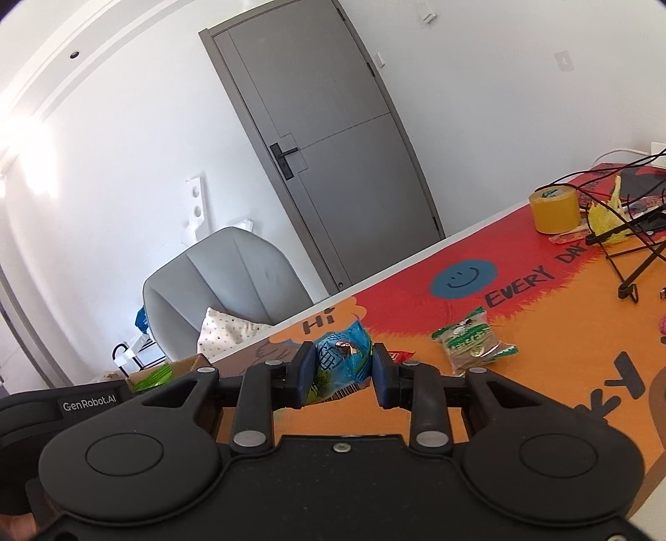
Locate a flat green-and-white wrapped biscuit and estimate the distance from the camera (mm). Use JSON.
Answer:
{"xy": [472, 343], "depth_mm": 249}

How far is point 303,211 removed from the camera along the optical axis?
177.8 cm

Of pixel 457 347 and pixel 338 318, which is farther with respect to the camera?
pixel 338 318

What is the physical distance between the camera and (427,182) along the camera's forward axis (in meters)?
1.794

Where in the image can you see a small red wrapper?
[399, 355]

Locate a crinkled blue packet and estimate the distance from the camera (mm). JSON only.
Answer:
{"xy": [343, 360], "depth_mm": 127}

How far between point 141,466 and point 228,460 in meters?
0.018

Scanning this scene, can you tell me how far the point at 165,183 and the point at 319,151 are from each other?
37.17 inches

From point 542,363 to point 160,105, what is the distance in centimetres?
204.8

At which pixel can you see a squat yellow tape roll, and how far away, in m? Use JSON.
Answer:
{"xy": [556, 210], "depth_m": 0.341}

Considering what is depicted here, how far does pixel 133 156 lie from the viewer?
148.8 cm

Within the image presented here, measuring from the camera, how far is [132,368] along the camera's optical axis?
185.7cm

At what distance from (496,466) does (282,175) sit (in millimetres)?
1790

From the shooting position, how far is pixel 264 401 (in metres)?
0.073

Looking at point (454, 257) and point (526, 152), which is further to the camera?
point (526, 152)

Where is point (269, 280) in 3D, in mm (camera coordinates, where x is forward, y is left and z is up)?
(894, 213, -17)

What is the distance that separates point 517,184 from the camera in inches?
37.80

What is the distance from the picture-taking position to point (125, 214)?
5.220ft

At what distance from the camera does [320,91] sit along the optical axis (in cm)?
156.0

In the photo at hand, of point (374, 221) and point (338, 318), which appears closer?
point (338, 318)

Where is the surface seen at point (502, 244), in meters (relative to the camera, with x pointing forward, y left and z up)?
(0.407, -0.231, 0.044)
